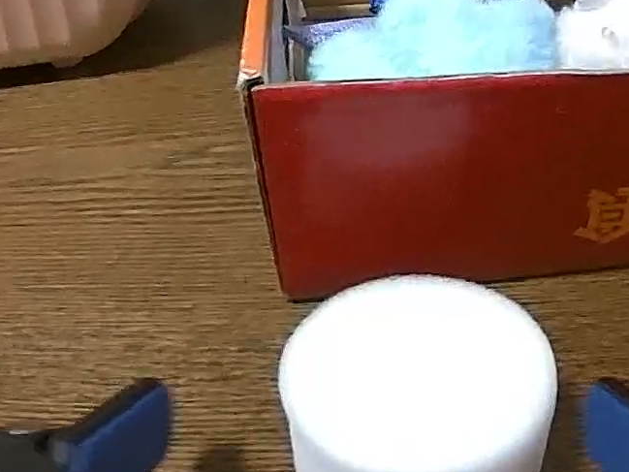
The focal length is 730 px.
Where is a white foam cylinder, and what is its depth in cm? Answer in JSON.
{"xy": [420, 386], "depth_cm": 14.5}
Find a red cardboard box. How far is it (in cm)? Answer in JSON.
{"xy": [479, 176], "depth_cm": 18.9}
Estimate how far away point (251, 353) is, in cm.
19.7
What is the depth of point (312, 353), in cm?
15.4
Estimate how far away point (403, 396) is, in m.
0.14
